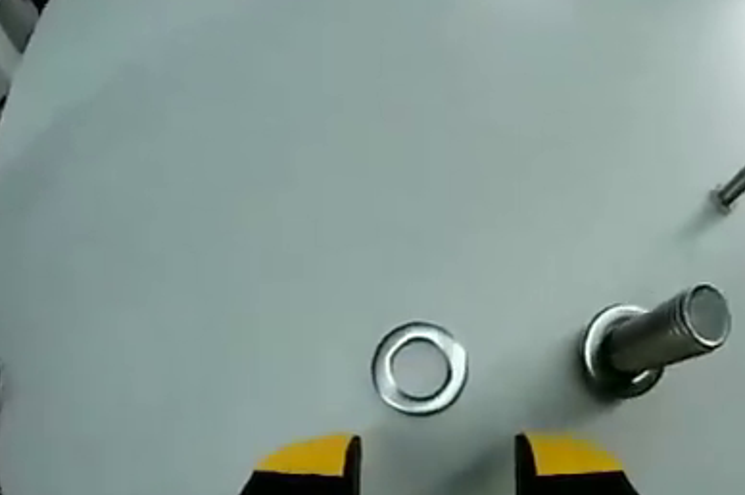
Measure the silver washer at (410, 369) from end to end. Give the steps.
True span ≈ 3.6 cm
Edges: (373, 369), (467, 369)
Apparent span = 467 - 373 = 94 px
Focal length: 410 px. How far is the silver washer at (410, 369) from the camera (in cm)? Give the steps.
Depth = focal length × true span / apparent span = 410 × 3.6 / 94 = 15.7 cm
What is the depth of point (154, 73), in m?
0.222
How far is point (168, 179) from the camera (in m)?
0.185
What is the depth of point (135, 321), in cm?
15.5
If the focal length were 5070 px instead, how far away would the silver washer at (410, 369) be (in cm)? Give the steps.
Depth = focal length × true span / apparent span = 5070 × 3.6 / 94 = 194.2 cm
